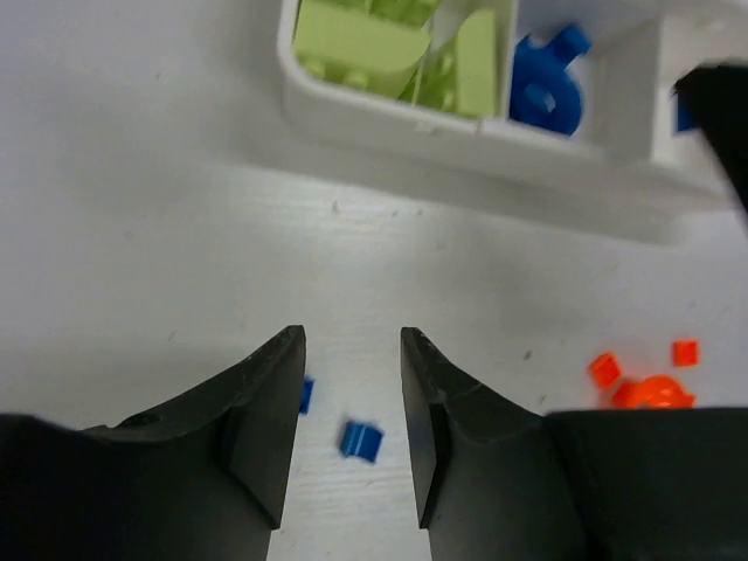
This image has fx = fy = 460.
### Keeping the blue plastic arch brick at <546, 102> where it is, which way must the tiny blue brick at <362, 438> be moved to reach it, right or left?
right

### in the photo, does the blue plastic arch brick at <546, 102> have to go down or up to get to the tiny blue brick at <362, 438>?
down

